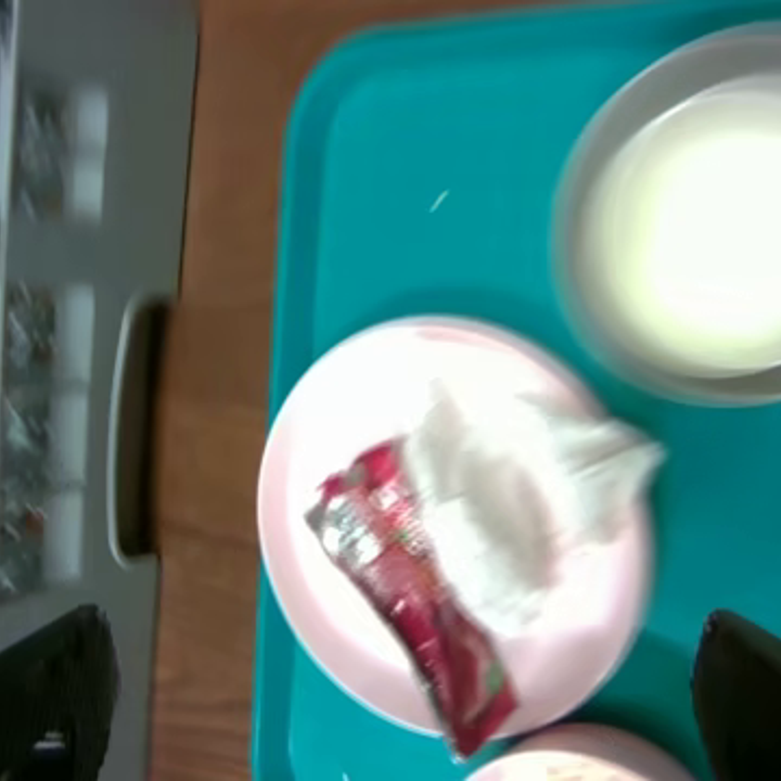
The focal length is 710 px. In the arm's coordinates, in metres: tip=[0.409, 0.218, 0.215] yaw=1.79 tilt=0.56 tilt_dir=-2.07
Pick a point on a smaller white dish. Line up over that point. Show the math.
Smaller white dish: pixel (356, 402)
Spot straight below the gripper: (617, 453)
Error right in the picture: about -0.121 m
Error up in the picture: about 0.012 m
Picture right, in the arm's axes = (cos(yaw), sin(yaw)) = (cos(1.79), sin(1.79)) = (-0.217, 0.976)
Picture up, in the arm's axes = (-sin(yaw), cos(yaw)) = (-0.976, -0.217)
Move = error right * picture right + error up * picture up = -0.121 * (-0.217, 0.976) + 0.012 * (-0.976, -0.217) = (0.015, -0.121) m
Target = tip + move = (0.409, 0.218) + (0.015, -0.121) = (0.424, 0.097) m
Distance to move = sqrt(0.015^2 + (-0.121)^2) = 0.122 m
Lined up already (within 0.02 m)? 0.122 >= 0.02, so no
